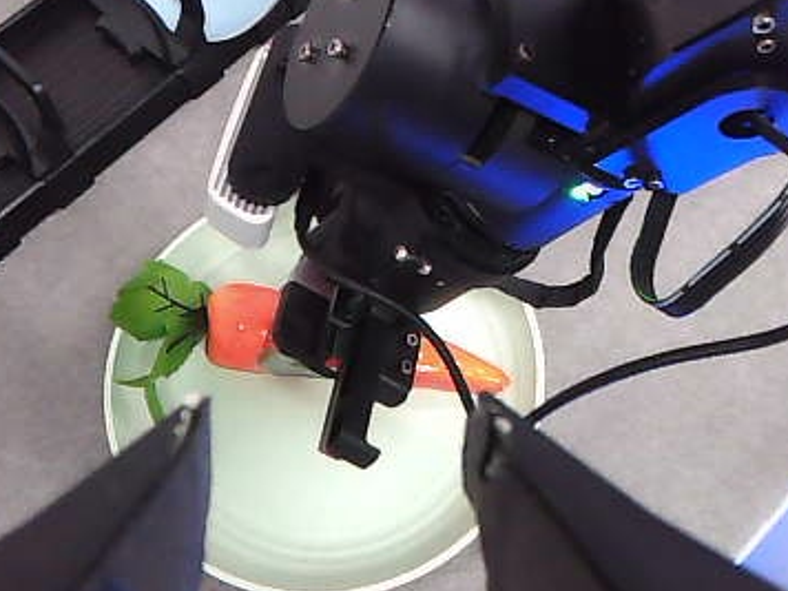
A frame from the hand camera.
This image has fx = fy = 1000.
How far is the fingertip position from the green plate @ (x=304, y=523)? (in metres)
0.329 metres

